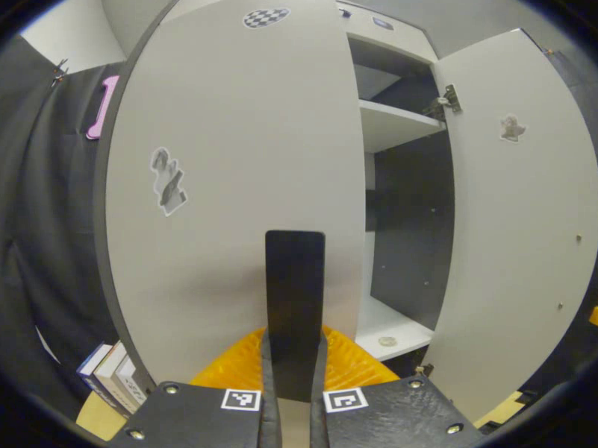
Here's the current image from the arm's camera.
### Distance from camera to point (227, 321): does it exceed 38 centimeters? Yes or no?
No.

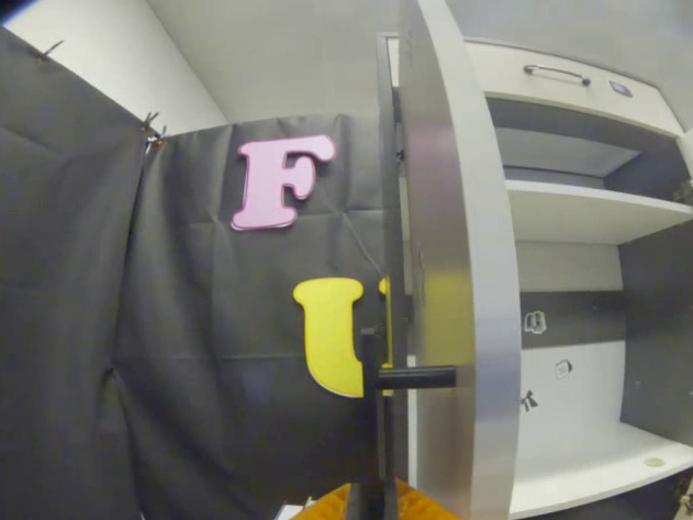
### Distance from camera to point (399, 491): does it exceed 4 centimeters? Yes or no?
Yes.

